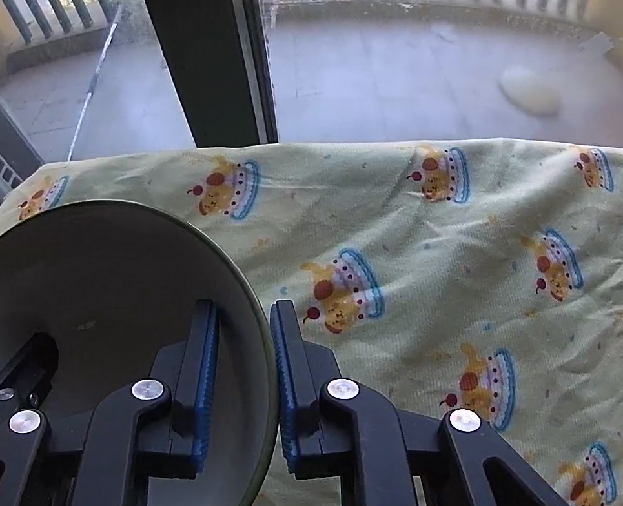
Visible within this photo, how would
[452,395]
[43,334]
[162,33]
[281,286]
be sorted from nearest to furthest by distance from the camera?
1. [43,334]
2. [452,395]
3. [281,286]
4. [162,33]

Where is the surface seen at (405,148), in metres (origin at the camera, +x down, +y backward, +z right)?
(-0.057, -0.214, 0.054)

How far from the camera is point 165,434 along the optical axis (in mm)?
70

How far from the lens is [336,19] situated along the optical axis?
13.38 inches

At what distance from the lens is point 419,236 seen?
189mm

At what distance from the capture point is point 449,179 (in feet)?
0.672

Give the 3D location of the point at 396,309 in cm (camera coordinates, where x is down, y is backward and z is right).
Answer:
(2.5, -17.3, 3.8)

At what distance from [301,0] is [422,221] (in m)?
0.262

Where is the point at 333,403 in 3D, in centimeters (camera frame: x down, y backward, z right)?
(3.2, -8.0, 0.5)

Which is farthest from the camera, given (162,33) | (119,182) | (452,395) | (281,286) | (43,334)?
(162,33)

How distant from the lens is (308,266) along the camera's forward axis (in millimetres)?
184

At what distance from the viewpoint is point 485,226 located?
0.188m

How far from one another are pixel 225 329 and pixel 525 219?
16.6 centimetres

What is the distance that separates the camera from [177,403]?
0.074 m

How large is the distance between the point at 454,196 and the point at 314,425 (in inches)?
6.24

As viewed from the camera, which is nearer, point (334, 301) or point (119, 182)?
point (334, 301)

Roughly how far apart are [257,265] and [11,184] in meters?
1.303

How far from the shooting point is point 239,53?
0.964 ft

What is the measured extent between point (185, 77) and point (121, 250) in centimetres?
24.5

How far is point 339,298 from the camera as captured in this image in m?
0.177

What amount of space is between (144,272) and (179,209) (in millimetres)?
81

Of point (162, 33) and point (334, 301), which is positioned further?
point (162, 33)

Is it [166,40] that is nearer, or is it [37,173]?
[37,173]
